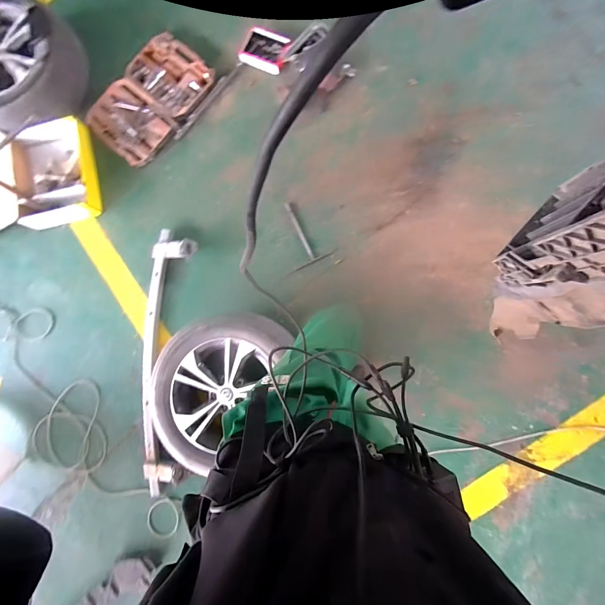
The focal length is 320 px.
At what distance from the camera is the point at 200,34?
148.0cm

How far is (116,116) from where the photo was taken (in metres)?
1.450

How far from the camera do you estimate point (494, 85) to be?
1.265 meters

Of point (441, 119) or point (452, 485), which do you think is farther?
point (441, 119)

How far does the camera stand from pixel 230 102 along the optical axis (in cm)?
144.6

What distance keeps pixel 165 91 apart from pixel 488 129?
4.668 ft

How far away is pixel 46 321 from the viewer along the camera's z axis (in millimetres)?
1431

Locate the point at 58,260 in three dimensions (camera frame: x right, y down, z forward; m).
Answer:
(-1.111, -0.191, 1.450)

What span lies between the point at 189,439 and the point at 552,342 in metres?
1.447

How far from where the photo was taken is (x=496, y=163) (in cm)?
129.5

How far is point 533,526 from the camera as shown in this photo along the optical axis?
1224 mm

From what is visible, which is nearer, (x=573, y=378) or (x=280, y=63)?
(x=573, y=378)

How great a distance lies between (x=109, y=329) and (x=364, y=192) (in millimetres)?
1294

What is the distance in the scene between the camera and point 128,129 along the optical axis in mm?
1446

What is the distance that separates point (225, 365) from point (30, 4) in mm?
1832

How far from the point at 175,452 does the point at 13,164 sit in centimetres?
144.9

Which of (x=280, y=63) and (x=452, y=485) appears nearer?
(x=452, y=485)

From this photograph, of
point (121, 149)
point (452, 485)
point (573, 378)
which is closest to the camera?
point (452, 485)

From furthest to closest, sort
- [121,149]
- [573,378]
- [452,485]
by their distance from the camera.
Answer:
[121,149] > [573,378] > [452,485]

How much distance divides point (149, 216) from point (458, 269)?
54.68 inches

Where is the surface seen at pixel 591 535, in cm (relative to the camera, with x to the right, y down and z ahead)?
(110.7, 89.3, 121.7)

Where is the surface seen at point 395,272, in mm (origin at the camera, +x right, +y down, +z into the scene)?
(395, -128, 1355)

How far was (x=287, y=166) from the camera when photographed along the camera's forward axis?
1.384 metres
